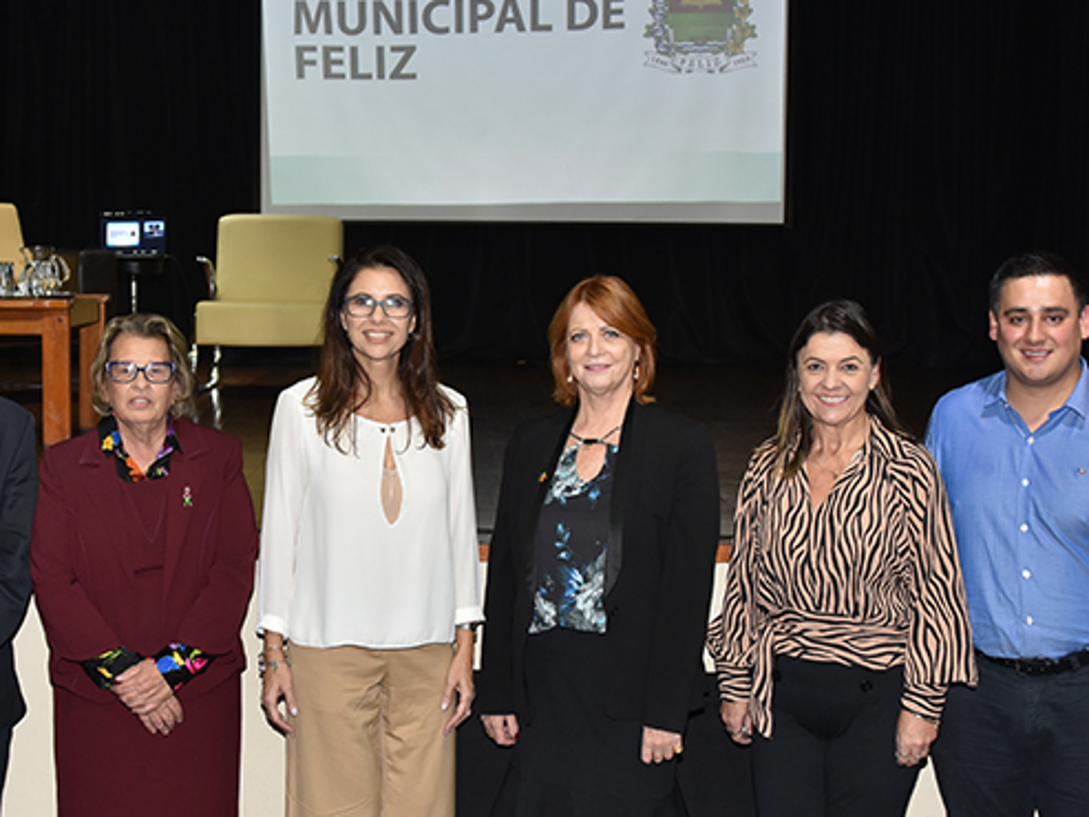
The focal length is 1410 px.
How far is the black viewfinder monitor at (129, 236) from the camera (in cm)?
778.5
